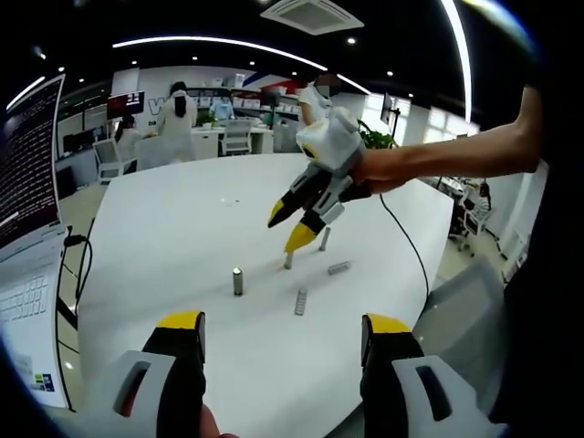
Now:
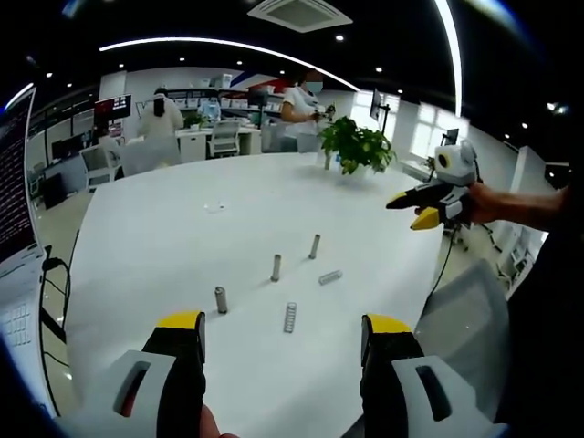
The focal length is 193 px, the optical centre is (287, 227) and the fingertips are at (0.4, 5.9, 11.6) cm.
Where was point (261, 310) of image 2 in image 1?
[274, 294]
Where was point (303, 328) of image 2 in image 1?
[312, 314]
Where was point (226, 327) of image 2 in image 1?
[241, 308]
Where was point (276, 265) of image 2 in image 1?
[288, 255]
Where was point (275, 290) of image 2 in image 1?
[287, 277]
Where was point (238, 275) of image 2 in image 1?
[252, 261]
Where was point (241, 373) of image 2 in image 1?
[253, 353]
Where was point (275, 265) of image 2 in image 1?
[287, 254]
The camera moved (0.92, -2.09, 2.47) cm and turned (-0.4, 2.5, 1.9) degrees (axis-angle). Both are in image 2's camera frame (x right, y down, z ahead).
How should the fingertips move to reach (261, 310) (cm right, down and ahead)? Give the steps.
Same point in image 1: (274, 294)
Lens distortion: too large to triangulate
Depth by eye ≈ 29.1 cm
Right of the camera ≈ -4.2 cm
Down from the camera ≈ 13.4 cm
Offset = (right, down, depth) − fingertips = (-4.2, 13.4, 29.1) − (0.4, 5.9, 11.6) = (-4.6, 7.5, 17.5) cm
Is that point where the fingertips would close? no
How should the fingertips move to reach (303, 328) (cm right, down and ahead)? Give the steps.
Same point in image 1: (312, 314)
Lens distortion: too large to triangulate
Depth by eye ≈ 27.1 cm
Right of the camera ≈ 2.4 cm
Down from the camera ≈ 15.7 cm
Offset = (right, down, depth) − fingertips = (2.4, 15.7, 27.1) − (0.4, 5.9, 11.6) = (2.0, 9.8, 15.5) cm
Is that point where the fingertips would close? no
